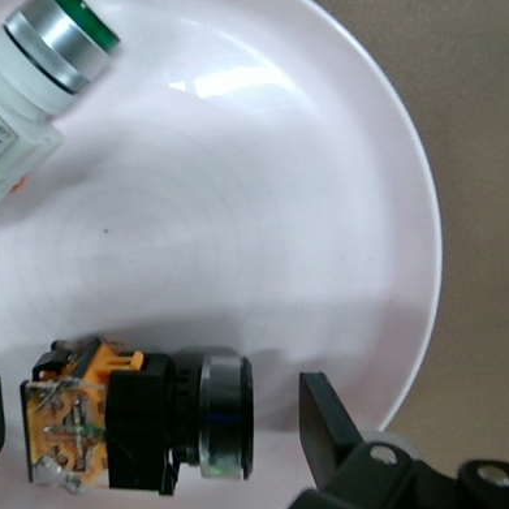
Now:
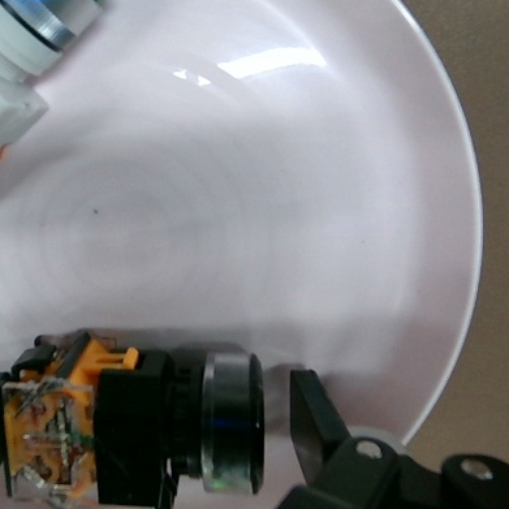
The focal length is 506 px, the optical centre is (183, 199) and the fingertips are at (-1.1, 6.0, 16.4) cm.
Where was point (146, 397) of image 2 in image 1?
[151, 394]
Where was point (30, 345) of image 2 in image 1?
[47, 349]
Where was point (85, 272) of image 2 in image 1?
[95, 284]
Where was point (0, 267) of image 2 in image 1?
[20, 280]
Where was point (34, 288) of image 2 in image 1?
[50, 298]
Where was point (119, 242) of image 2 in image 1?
[126, 258]
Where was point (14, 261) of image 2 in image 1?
[33, 274]
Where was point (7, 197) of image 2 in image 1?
[27, 217]
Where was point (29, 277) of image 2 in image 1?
[45, 289]
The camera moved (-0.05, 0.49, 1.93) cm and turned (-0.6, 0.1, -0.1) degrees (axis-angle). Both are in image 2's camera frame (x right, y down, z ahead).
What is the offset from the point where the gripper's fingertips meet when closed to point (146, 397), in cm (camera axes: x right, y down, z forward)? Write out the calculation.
In image 1: (151, 394)
Lens distortion: small, but there's too little parallax to triangulate reliably
Depth ≈ 12.7 cm
Right of the camera = (x − centre x) × depth / focal length = (146 − 183) × 12.7 / 506 = -0.9 cm
Down from the camera = (y − centre y) × depth / focal length = (397 − 199) × 12.7 / 506 = 5.0 cm
Offset = (right, down, depth) − fingertips = (-0.9, 5.0, 12.7) − (-1.1, 6.0, 16.4) = (0.2, -1.0, -3.7) cm
If I closed now, would that point be between the fingertips? maybe
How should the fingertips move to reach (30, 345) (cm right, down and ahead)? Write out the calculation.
In image 1: (47, 349)
Lens distortion: small
With the camera's turn undone = (47, 349) rotated by (0.6, -0.1, 0.1) degrees = (46, 343)
Disparity in x = 46 − 30 = 16 px
Pixels from centre = 46 − 183 = -137 px
Depth = (focal length × move right − pixels from centre × move ahead) / disparity = (506 × (-0.05) − (-137) × 1.93) / 16 = (-25.3 − (-264.41)) / 16 = 239.11 / 16 = 14.9 cm
Right of the camera = (x − centre x) × depth / focal length = (30 − 183) × 14.9 / 506 = -4.5 cm
Down from the camera = (y − centre y) × depth / focal length = (345 − 199) × 14.9 / 506 = 4.3 cm
Offset = (right, down, depth) − fingertips = (-4.5, 4.3, 14.9) − (-1.1, 6.0, 16.4) = (-3.4, -1.7, -1.5) cm
If I closed now, would that point be between the fingertips? no
